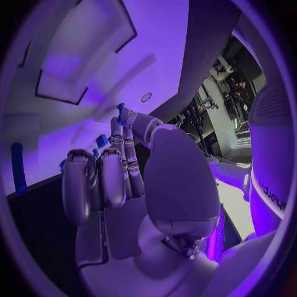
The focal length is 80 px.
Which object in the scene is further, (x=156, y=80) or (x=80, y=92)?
(x=156, y=80)

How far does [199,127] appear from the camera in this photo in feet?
1.75

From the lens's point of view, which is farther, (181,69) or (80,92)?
(181,69)

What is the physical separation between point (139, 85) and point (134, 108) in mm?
50

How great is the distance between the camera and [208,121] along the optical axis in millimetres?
1280

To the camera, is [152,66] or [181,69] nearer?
[152,66]

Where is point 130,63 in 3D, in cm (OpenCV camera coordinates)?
(-1.7, -7.3, 7.1)

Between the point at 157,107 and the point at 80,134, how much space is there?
20.5 cm

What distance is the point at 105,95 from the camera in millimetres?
89

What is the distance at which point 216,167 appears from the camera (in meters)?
0.37

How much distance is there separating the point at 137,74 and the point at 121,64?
0.090 ft

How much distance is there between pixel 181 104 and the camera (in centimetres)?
37.3

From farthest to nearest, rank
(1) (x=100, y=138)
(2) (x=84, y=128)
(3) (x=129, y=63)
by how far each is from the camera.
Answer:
(1) (x=100, y=138), (2) (x=84, y=128), (3) (x=129, y=63)

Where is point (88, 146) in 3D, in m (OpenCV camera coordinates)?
(-0.141, -0.002, 0.172)

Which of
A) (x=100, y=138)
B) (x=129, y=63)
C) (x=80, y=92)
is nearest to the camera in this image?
(x=80, y=92)

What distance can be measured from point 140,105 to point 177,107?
0.988 feet

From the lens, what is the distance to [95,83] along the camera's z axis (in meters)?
0.07

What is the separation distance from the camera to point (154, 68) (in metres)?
0.10

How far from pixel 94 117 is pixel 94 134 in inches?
1.82

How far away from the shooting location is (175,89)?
0.19 m

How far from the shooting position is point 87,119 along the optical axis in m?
0.10

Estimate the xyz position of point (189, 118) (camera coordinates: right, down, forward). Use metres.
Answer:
(0.329, -0.184, 0.570)
